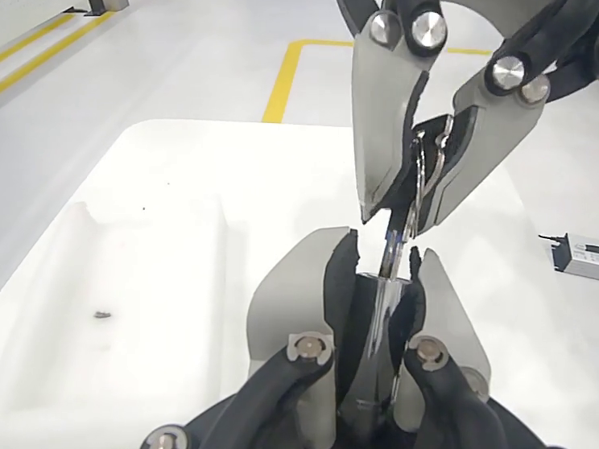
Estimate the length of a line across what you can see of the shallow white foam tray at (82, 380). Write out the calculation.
True span ~ 16.9 cm
Edge pixels: (14, 325), (220, 335)
Span in the image = sqrt((220 - 14)**2 + (335 - 325)**2) = 206 px
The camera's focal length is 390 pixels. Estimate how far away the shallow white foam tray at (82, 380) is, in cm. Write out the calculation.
Depth = focal length * true span / span in the image = 390 * 16.9 / 206 = 32.0 cm
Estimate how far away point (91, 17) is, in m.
2.972
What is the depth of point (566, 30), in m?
0.096
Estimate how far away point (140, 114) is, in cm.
191.1
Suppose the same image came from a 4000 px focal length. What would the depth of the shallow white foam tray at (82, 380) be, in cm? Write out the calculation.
Depth = focal length * true span / span in the image = 4000 * 16.9 / 206 = 328.2 cm
